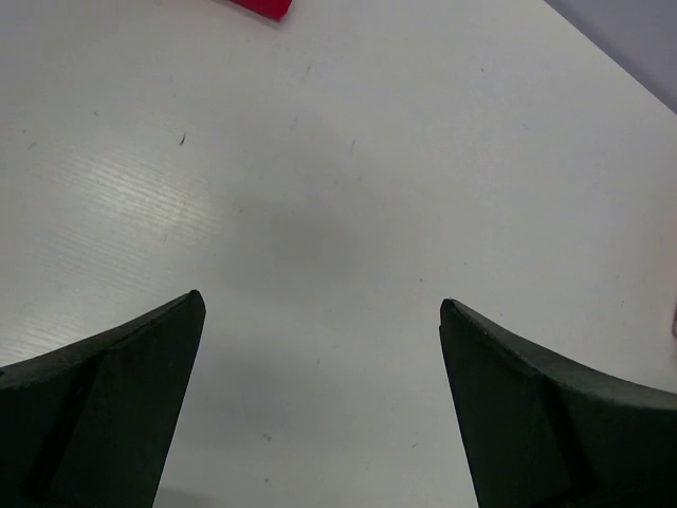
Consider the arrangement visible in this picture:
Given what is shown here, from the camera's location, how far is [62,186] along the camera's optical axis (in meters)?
0.329

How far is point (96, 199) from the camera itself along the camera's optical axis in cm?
33.8

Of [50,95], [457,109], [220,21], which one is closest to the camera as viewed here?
[50,95]

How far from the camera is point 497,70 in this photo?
20.01 inches

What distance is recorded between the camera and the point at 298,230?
0.405 meters

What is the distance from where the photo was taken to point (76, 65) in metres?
0.335

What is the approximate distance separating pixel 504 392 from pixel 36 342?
1.171 feet

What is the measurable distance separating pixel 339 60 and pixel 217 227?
21.4 centimetres

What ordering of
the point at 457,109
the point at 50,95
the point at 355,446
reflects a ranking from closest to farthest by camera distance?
the point at 50,95, the point at 355,446, the point at 457,109

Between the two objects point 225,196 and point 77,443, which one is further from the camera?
point 225,196

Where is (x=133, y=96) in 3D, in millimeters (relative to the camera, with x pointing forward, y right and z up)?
(351, -174, 137)

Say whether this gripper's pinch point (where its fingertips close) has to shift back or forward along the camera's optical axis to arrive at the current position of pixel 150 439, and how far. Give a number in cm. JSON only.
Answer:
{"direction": "back", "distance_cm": 4.0}

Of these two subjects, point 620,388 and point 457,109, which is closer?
point 620,388

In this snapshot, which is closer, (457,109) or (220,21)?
(220,21)

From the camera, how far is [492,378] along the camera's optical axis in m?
0.099

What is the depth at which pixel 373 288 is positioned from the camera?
435 mm

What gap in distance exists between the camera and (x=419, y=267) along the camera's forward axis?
457 mm

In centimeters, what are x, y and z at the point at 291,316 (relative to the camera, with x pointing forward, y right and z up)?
(40.0, -4.4, -5.8)

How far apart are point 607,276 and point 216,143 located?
546mm

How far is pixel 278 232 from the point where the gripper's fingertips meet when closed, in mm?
256

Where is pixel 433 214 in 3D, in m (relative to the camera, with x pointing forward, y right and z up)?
(0.466, 0.108, 0.048)

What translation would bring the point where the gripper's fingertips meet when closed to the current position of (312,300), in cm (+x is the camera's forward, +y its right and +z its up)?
(25.9, -1.8, -2.5)

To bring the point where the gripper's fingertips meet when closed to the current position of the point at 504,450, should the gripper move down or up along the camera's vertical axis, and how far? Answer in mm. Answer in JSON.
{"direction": "down", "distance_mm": 26}

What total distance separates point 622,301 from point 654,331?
3.38 inches

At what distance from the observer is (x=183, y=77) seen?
36.7 cm

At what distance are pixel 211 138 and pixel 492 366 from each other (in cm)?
34.2

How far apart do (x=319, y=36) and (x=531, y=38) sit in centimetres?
29.8
